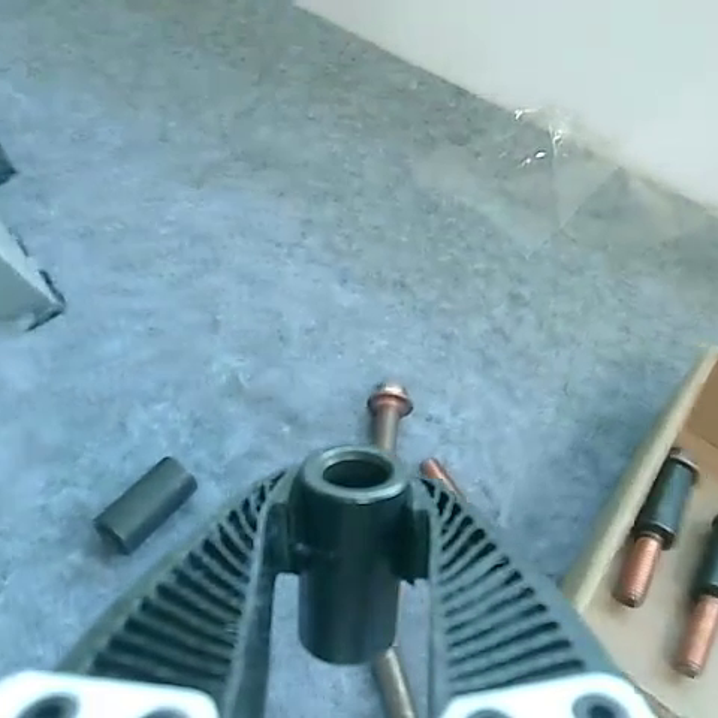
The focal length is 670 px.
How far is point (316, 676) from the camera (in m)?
0.228
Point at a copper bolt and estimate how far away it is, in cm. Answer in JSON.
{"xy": [642, 560], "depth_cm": 26.3}
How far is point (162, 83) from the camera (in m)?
0.456
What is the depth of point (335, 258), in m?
0.367
